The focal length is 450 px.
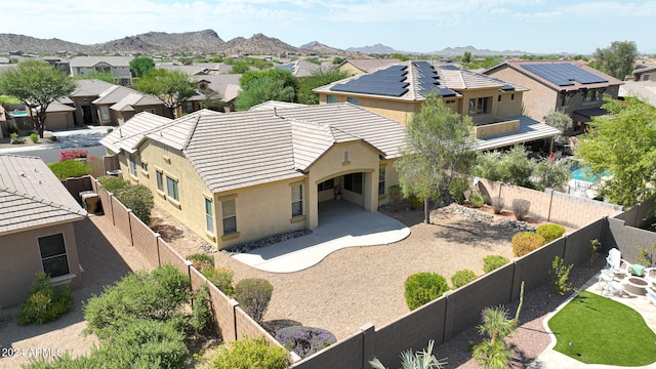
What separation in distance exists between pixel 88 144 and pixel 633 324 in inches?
1834

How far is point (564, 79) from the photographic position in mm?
46406

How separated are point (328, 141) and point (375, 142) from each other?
469cm

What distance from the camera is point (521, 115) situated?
4003 centimetres

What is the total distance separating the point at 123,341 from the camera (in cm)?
980

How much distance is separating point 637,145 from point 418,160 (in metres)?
9.54

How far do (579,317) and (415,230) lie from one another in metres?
8.90

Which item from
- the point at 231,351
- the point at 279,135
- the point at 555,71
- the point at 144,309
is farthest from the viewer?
the point at 555,71

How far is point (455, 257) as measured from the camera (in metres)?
18.7

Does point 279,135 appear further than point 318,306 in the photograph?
Yes

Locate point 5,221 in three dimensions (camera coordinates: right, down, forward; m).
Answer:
(-10.29, 1.19, 14.27)

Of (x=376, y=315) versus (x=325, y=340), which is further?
(x=376, y=315)

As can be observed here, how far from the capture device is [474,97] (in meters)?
33.8

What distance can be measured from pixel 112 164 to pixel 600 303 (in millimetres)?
28855

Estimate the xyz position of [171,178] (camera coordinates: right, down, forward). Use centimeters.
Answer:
(-788, -28, 2253)

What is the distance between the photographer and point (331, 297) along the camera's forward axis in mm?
15383

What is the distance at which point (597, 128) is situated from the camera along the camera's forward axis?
2239 cm

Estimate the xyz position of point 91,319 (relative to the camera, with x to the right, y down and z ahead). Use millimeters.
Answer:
(-6238, 3559, 11805)

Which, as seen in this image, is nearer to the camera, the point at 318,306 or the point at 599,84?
the point at 318,306

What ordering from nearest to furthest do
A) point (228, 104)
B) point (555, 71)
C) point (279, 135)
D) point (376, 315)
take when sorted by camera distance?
point (376, 315), point (279, 135), point (555, 71), point (228, 104)

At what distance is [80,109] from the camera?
55938mm

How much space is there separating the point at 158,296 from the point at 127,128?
2142 centimetres

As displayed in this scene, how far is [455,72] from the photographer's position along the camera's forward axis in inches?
1398
